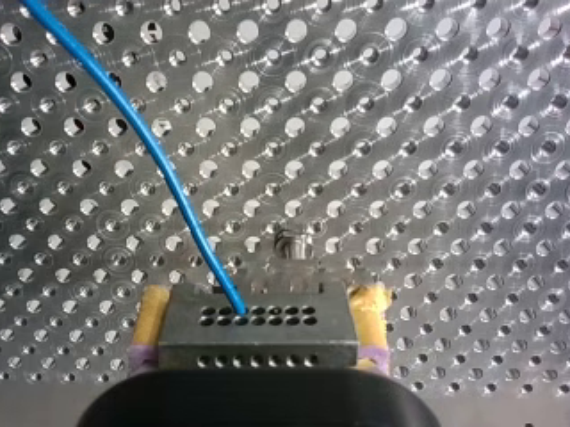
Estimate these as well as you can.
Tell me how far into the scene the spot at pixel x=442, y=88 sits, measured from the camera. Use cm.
Maybe 25.5 cm.
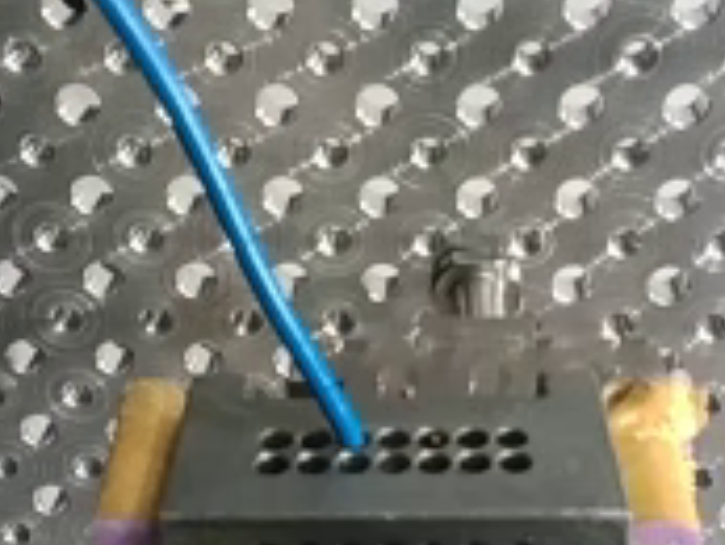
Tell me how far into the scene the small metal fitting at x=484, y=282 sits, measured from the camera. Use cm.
Maybe 27.7 cm.
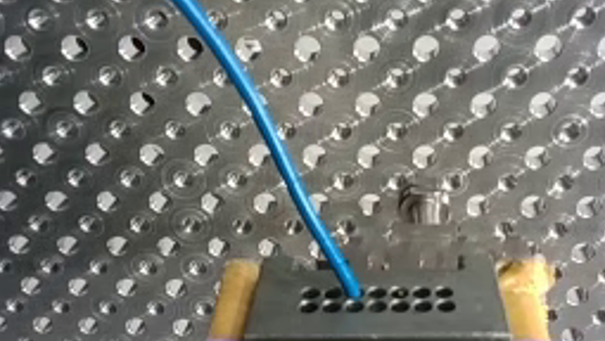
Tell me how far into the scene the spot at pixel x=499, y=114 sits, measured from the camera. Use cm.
Maybe 26.6 cm.
